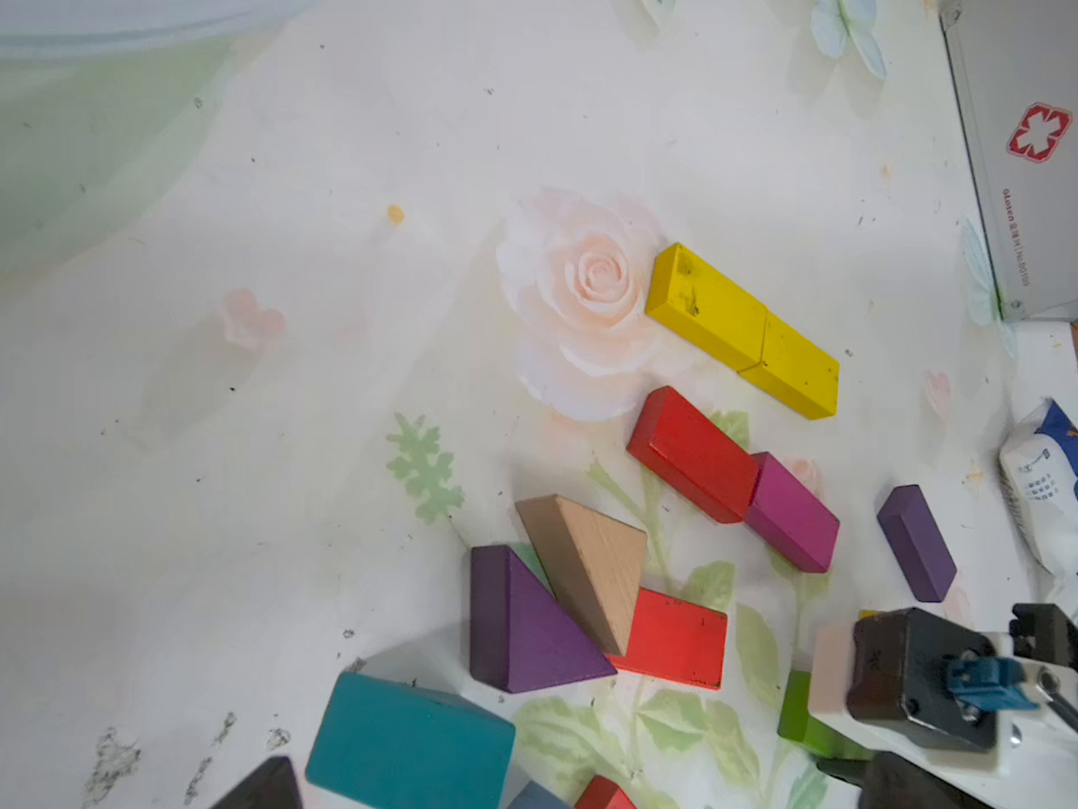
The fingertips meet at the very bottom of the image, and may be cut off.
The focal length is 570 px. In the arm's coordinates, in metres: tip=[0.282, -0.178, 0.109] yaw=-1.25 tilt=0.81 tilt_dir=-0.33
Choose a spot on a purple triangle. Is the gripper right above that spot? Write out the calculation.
Purple triangle: pixel (533, 648)
Going straight down, the gripper lands at: (433, 692)
Offset right in the picture ≈ 0.028 m
Offset up in the picture ≈ 0.010 m
Picture right, in the arm's axes = (cos(yaw), sin(yaw)) = (cos(-1.25), sin(-1.25)) = (0.315, -0.949)
Picture up, in the arm's axes = (-sin(yaw), cos(yaw)) = (0.949, 0.315)
Move = offset right * picture right + offset up * picture up = 0.028 * (0.315, -0.949) + 0.010 * (0.949, 0.315) = (0.018, -0.023) m
New position = tip + move = (0.282, -0.178) + (0.018, -0.023) = (0.300, -0.201) m
Length of the move = sqrt(0.018^2 + (-0.023)^2) = 0.029 m
Lined up (within 0.02 m)? 0.029 >= 0.02, so no
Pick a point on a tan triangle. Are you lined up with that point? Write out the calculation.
Tan triangle: pixel (590, 549)
Going straight down, the gripper lands at: (433, 692)
Offset right in the picture ≈ 0.051 m
Offset up in the picture ≈ 0.038 m
Picture right, in the arm's axes = (cos(yaw), sin(yaw)) = (cos(-1.25), sin(-1.25)) = (0.315, -0.949)
Picture up, in the arm's axes = (-sin(yaw), cos(yaw)) = (0.949, 0.315)
Move = offset right * picture right + offset up * picture up = 0.051 * (0.315, -0.949) + 0.038 * (0.949, 0.315) = (0.052, -0.036) m
New position = tip + move = (0.282, -0.178) + (0.052, -0.036) = (0.334, -0.214) m
Length of the move = sqrt(0.052^2 + (-0.036)^2) = 0.063 m
Lined up (within 0.02 m)? 0.063 >= 0.02, so no
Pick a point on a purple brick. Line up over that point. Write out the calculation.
Purple brick: pixel (903, 517)
Going straight down, the gripper lands at: (433, 692)
Offset right in the picture ≈ 0.274 m
Offset up in the picture ≈ 0.055 m
Picture right, in the arm's axes = (cos(yaw), sin(yaw)) = (cos(-1.25), sin(-1.25)) = (0.315, -0.949)
Picture up, in the arm's axes = (-sin(yaw), cos(yaw)) = (0.949, 0.315)
Move = offset right * picture right + offset up * picture up = 0.274 * (0.315, -0.949) + 0.055 * (0.949, 0.315) = (0.139, -0.243) m
New position = tip + move = (0.282, -0.178) + (0.139, -0.243) = (0.421, -0.421) m
Length of the move = sqrt(0.139^2 + (-0.243)^2) = 0.280 m
Already lined up (within 0.02 m)? 0.280 >= 0.02, so no
